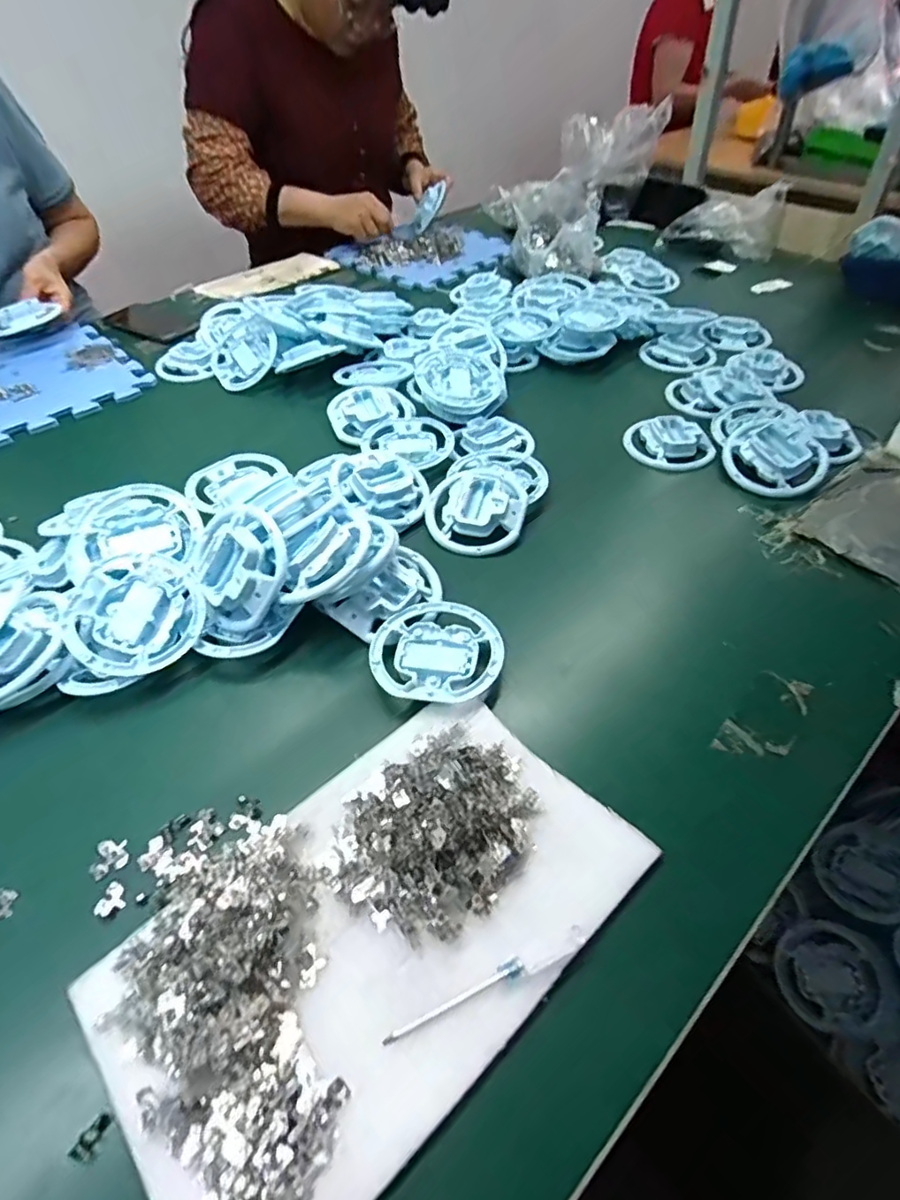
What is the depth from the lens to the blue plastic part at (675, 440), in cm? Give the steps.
Edge pixels: (622, 444), (713, 445)
Physical size across the view ≈ 10.6 cm
Size in the image = √((713 − 622)² + (445 − 444)²) = 91 px
Focal length ≈ 620 px
Depth = focal length × physical size ÷ size in the image = 620 × 10.6 ÷ 91 = 72.2 cm
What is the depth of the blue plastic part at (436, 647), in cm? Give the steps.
Edge pixels: (368, 655), (505, 654)
Physical size across the view ≈ 11.2 cm
Size in the image = √((505 − 368)² + (655 − 654)²) = 137 px
Depth = focal length × physical size ÷ size in the image = 620 × 11.2 ÷ 137 = 50.7 cm
